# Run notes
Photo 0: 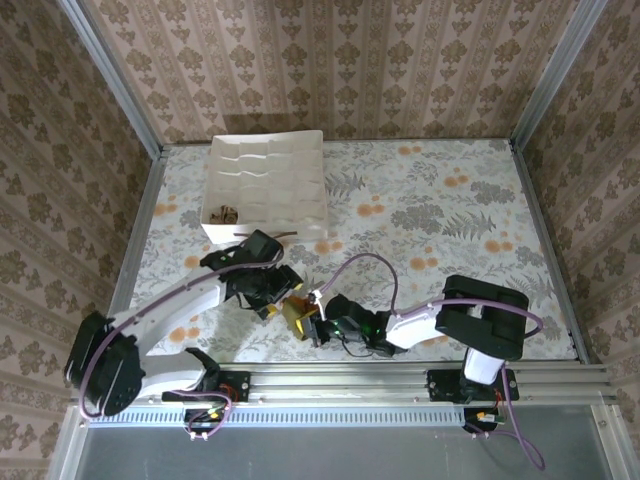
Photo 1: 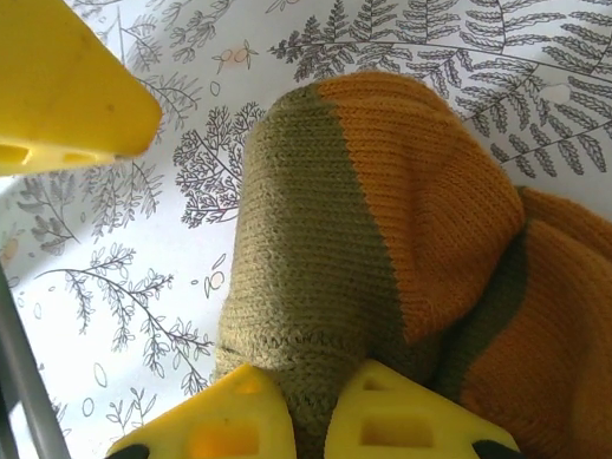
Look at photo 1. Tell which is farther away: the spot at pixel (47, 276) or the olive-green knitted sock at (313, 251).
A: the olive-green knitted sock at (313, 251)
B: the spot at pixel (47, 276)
B
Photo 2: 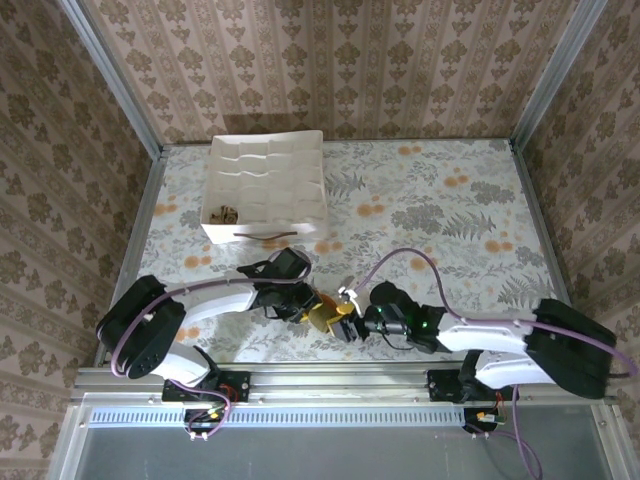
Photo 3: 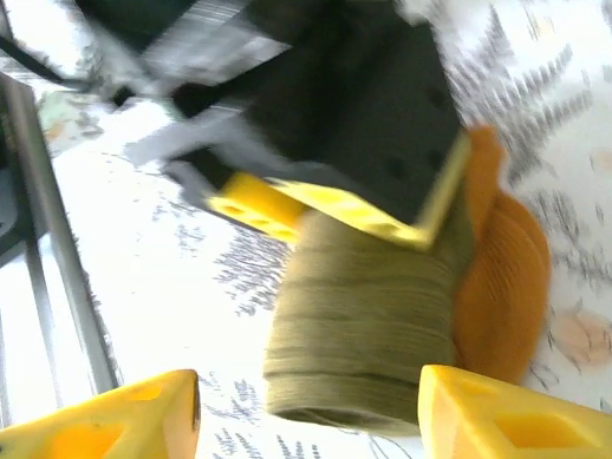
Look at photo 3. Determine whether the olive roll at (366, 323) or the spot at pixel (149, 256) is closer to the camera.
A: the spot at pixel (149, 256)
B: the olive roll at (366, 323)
B
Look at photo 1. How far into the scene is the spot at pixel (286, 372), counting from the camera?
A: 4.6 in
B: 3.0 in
B
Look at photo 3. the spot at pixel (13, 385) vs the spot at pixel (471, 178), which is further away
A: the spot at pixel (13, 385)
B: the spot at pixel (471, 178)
A
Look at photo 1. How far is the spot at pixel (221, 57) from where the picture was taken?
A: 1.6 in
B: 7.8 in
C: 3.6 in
B
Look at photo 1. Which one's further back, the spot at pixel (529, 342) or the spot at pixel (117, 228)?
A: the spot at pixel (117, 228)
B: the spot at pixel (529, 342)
A
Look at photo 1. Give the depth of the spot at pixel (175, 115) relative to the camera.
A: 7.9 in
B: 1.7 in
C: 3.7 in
A
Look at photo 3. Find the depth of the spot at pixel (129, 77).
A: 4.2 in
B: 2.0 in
A
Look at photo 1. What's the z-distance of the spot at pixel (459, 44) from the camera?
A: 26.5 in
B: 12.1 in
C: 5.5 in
C
